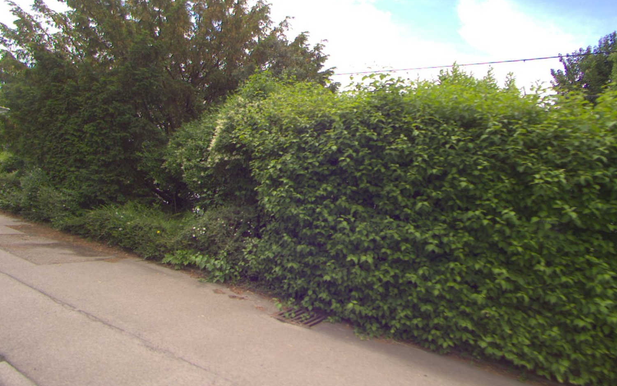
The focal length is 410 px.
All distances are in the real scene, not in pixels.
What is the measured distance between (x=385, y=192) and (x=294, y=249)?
1355mm

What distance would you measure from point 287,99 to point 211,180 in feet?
6.38

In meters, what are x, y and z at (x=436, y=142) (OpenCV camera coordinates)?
(1.24, -0.47, 3.89)

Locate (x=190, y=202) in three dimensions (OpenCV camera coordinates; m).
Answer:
(-2.35, 0.18, 8.13)

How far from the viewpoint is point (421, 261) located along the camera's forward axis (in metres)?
4.02

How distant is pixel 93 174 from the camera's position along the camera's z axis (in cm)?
762

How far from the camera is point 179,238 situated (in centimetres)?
624

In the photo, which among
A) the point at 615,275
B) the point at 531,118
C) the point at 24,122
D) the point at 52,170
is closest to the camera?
the point at 615,275

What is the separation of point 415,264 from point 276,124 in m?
2.69

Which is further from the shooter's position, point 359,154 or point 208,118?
point 208,118

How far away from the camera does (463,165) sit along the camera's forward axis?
12.2 feet

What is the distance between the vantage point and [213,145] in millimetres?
6076

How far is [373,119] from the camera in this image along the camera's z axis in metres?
4.11

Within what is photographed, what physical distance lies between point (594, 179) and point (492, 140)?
0.85 metres

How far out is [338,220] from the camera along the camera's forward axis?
4.54 meters

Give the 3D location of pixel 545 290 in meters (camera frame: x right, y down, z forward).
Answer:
(2.05, 0.81, 3.46)

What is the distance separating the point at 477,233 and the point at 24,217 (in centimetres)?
921

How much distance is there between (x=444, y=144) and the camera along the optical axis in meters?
3.83

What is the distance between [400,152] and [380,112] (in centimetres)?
51

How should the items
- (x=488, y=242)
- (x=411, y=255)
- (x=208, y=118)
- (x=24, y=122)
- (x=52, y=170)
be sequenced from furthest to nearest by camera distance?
(x=24, y=122), (x=52, y=170), (x=208, y=118), (x=411, y=255), (x=488, y=242)

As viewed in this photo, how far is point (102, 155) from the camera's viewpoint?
7.59 m

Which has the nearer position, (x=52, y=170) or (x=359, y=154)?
(x=359, y=154)

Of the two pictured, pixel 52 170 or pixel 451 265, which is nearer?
pixel 451 265
